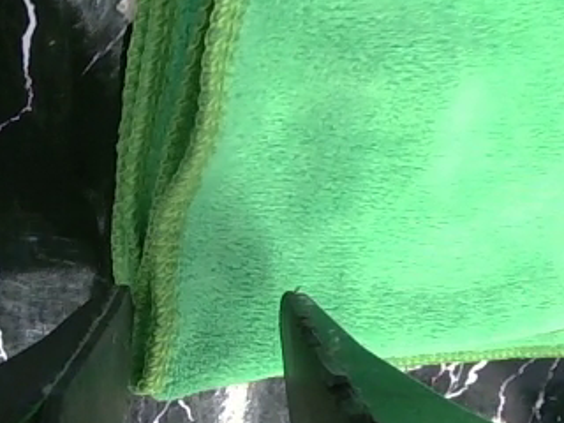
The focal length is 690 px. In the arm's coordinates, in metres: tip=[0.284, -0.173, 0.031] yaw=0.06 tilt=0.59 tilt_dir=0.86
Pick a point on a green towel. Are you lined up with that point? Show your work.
Green towel: pixel (452, 74)
Going straight down, the gripper lands at: (198, 303)
Offset right in the image ≈ 0.061 m
Offset up in the image ≈ 0.046 m
Image right, in the arm's axes = (cos(yaw), sin(yaw)) = (cos(0.06), sin(0.06)) = (0.998, 0.060)
Image up, in the arm's axes = (-sin(yaw), cos(yaw)) = (-0.060, 0.998)
Move = offset right × image right + offset up × image up = 0.061 × (0.998, 0.060) + 0.046 × (-0.060, 0.998) = (0.058, 0.050) m
New position = tip + move = (0.284, -0.173) + (0.058, 0.050) = (0.342, -0.123) m
Distance to move = √(0.058² + 0.050²) = 0.077 m
Lined up (within 0.02 m)? 0.077 ≥ 0.02, so no
